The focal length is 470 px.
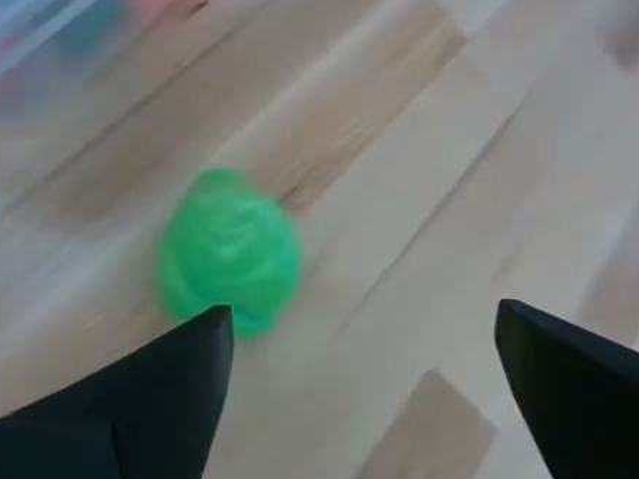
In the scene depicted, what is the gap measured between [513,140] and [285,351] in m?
0.166

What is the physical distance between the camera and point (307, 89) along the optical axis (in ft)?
0.707

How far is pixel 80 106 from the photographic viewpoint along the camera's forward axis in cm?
18.1

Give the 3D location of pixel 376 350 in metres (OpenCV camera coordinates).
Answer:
(0.025, 0.048, 0.204)

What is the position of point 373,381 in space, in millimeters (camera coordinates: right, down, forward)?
(23, 61, 201)

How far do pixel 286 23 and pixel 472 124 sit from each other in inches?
4.18

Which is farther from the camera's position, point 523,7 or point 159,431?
point 523,7

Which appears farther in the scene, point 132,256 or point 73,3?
point 132,256

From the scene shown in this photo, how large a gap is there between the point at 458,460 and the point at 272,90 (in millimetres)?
184

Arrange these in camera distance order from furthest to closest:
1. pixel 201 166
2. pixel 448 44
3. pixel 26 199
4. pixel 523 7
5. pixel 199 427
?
pixel 523 7 → pixel 448 44 → pixel 201 166 → pixel 26 199 → pixel 199 427

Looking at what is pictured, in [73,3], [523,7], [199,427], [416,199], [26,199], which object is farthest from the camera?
[523,7]

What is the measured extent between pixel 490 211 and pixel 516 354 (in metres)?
0.153

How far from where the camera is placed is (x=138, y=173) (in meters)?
0.184

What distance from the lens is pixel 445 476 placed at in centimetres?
20.4

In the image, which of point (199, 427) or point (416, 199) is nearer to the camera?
point (199, 427)

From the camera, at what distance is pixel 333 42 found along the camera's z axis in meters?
0.225

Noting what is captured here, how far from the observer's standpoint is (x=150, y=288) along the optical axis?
178 mm

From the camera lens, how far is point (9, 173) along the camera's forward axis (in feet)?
0.553

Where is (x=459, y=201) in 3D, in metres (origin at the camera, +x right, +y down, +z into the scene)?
(0.069, -0.019, 0.233)

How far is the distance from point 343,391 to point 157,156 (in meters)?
0.122

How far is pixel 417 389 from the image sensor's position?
0.207 metres

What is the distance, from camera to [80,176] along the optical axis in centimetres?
17.7

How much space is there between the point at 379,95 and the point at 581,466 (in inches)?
7.33
